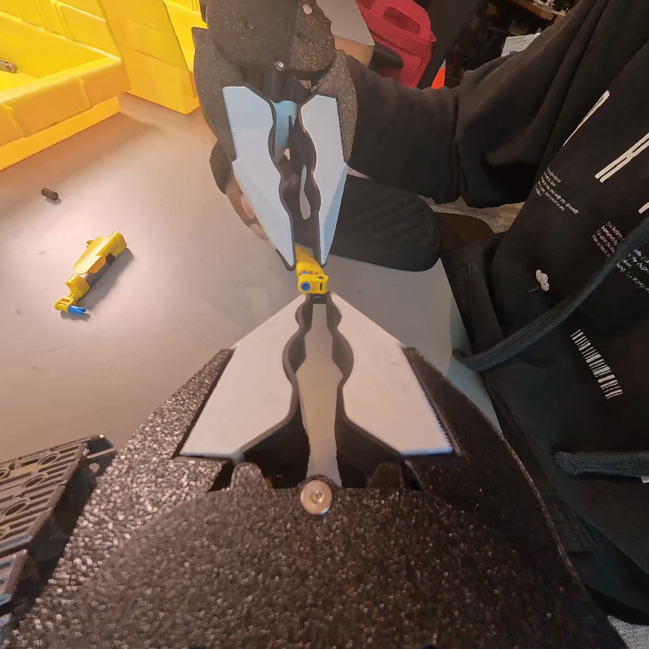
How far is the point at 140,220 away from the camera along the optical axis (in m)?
0.246

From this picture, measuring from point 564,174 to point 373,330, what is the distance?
225mm

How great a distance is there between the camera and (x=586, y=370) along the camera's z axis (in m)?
0.176

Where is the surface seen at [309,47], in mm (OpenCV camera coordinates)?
(-9, -162, 159)

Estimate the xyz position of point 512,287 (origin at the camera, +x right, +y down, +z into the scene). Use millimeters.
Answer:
(165, -32, 239)

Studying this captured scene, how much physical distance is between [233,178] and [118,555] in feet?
0.628

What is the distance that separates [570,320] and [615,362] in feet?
0.123

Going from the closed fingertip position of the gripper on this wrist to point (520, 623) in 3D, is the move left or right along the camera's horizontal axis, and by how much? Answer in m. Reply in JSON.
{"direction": "right", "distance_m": 0.028}

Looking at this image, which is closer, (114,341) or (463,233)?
(114,341)

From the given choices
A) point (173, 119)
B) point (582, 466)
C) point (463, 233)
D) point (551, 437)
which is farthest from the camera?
point (463, 233)

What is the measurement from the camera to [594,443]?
0.160m

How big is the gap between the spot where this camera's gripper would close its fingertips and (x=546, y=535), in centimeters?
12.2

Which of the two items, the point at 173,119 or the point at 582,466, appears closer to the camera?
the point at 582,466

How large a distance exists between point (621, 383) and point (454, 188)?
0.277 m

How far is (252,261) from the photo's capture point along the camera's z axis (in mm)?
250

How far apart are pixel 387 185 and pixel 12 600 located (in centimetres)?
39.3

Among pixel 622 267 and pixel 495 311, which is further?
pixel 495 311

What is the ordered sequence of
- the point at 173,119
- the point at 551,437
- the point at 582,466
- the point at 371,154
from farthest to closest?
the point at 173,119
the point at 371,154
the point at 551,437
the point at 582,466

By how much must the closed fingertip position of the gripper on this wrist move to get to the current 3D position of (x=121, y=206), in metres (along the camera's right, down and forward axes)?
(-0.187, -0.094, 0.098)

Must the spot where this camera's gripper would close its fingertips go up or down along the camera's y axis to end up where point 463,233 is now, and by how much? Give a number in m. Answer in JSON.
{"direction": "up", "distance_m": 0.136}

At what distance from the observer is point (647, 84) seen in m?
0.169

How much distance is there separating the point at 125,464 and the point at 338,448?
0.441 feet

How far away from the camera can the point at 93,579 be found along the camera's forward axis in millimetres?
44

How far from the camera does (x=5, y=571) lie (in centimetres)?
7.3

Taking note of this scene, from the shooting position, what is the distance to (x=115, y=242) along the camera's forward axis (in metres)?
0.213

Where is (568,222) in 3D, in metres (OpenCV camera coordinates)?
(0.179, -0.075, 0.200)

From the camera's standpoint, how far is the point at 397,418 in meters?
0.072
